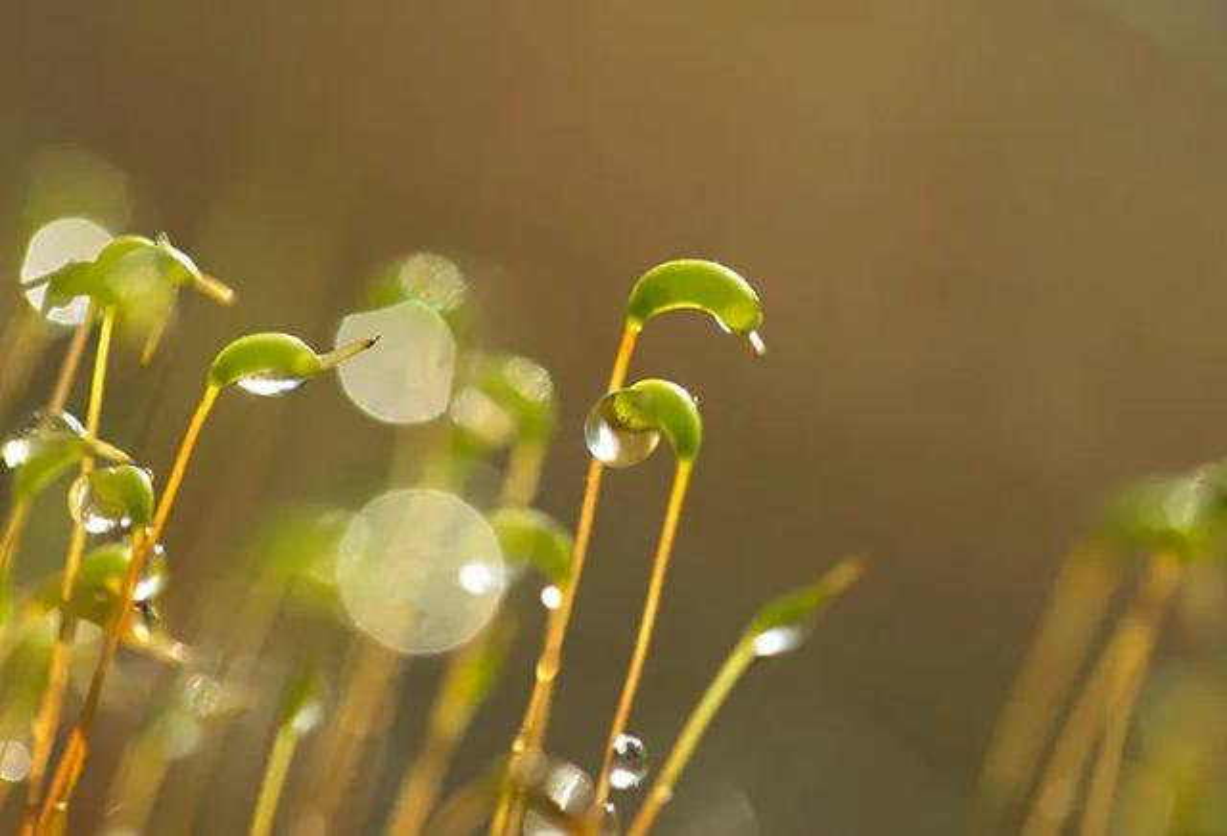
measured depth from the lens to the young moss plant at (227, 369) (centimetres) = 5.7
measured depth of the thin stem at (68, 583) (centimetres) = 6.1
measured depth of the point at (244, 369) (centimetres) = 5.7
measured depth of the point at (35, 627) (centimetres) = 6.7
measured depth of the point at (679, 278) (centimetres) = 5.7
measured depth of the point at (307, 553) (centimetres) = 6.8
